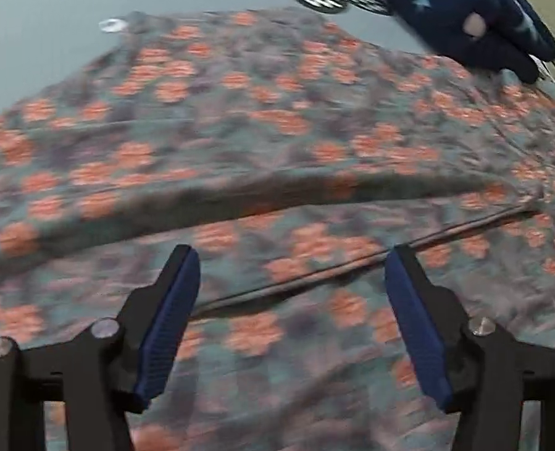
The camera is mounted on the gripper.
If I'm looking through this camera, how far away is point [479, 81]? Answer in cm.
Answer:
32.5
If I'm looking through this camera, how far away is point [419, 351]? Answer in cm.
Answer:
8.6
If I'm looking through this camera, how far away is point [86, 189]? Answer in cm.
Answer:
17.5
